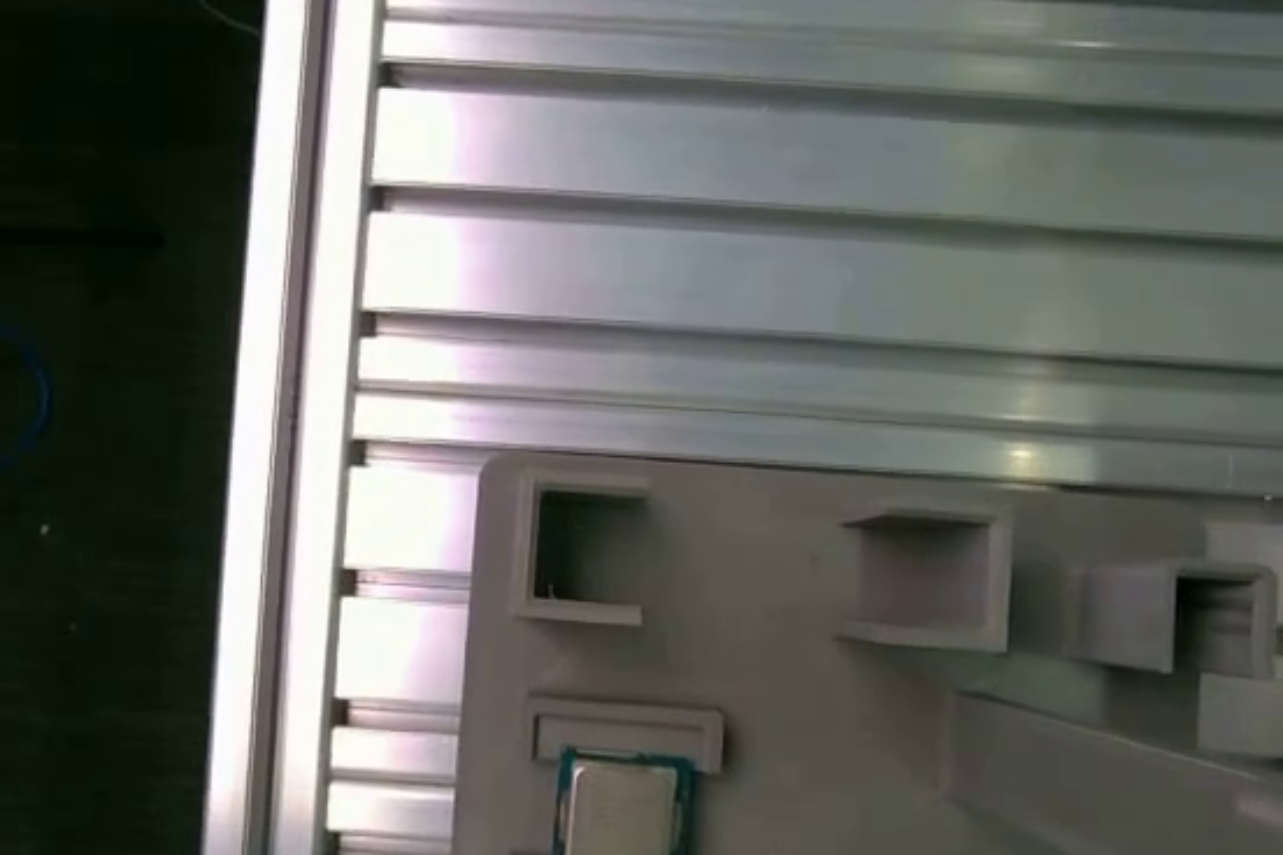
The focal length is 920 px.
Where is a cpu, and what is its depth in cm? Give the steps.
Position in the image: (621, 814)
Edges: (556, 813), (691, 824)
Span in the image = √((691 - 556)² + (824 - 813)²) = 135 px
Real span ≈ 3.8 cm
Depth = focal length · real span / span in the image = 920 · 3.8 / 135 = 25.9 cm
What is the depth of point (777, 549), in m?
0.274
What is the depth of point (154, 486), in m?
1.150
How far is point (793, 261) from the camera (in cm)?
28.4
